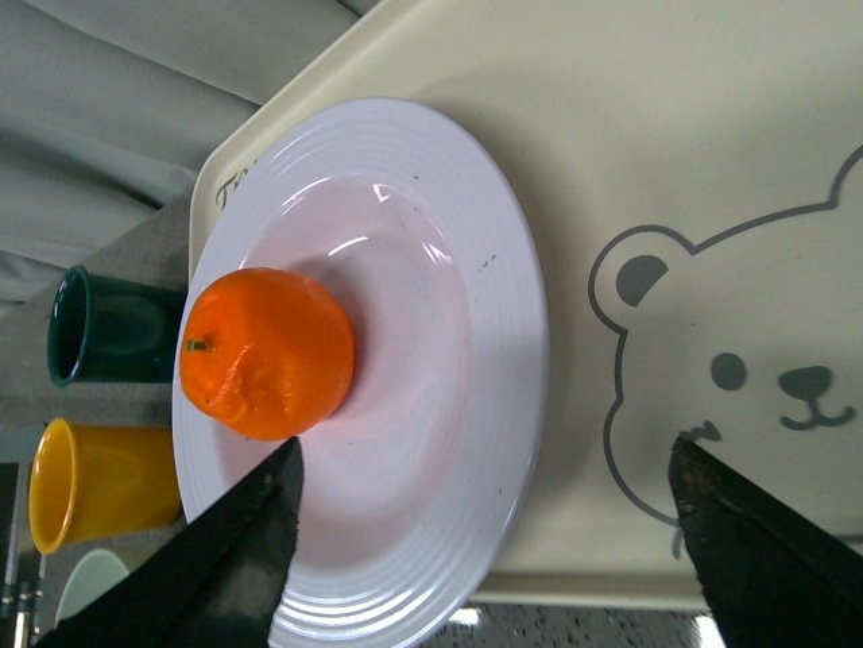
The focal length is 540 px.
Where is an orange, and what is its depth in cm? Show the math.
Pixel: (267, 338)
Edge pixels: (184, 337), (352, 371)
Size in pixels = sqrt((352 - 184)^2 + (371 - 337)^2) = 171 px
Real size: about 7.0 cm
Distance from the camera = focal length * real size / size in pixels = 540 * 7.0 / 171 = 22.1 cm
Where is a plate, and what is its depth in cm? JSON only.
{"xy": [379, 201], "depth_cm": 23.4}
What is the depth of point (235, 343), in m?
0.205
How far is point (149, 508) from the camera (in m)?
0.323
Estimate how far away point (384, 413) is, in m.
0.228
